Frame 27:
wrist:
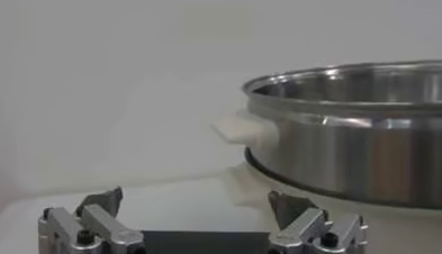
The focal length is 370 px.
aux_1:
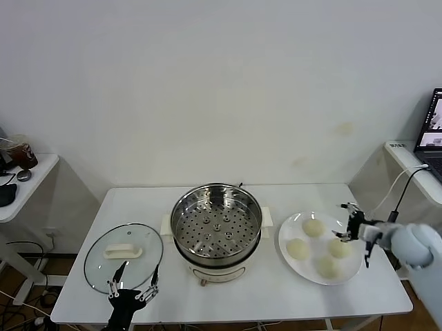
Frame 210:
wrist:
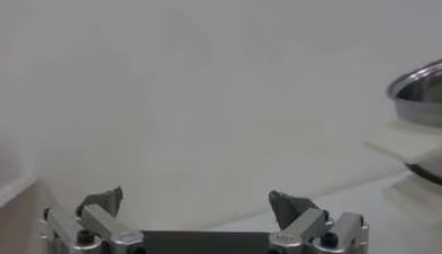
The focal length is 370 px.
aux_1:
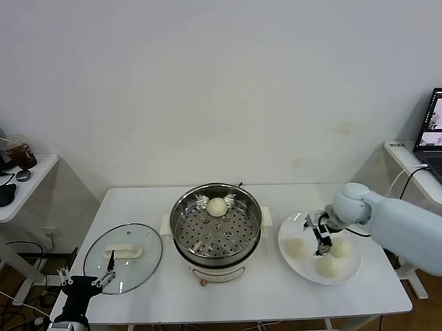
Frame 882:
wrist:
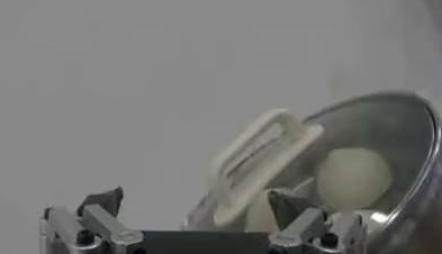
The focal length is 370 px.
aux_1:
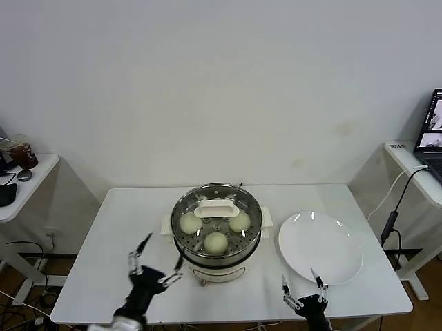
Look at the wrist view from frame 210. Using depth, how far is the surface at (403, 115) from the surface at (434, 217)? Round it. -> Somewhere around 10 cm.
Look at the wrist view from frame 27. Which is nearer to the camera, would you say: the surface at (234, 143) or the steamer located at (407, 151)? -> Pretty sure it's the steamer located at (407, 151).
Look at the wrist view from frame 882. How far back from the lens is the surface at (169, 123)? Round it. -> Roughly 70 cm.
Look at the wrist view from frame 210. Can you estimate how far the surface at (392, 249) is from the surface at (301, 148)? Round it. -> Around 25 cm, point to point.
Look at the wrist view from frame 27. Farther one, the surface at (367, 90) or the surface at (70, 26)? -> The surface at (70, 26) is more distant.
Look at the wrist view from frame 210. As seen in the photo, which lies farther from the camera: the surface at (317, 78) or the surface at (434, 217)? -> The more distant is the surface at (317, 78).
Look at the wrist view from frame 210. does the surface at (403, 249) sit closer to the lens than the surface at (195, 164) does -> Yes
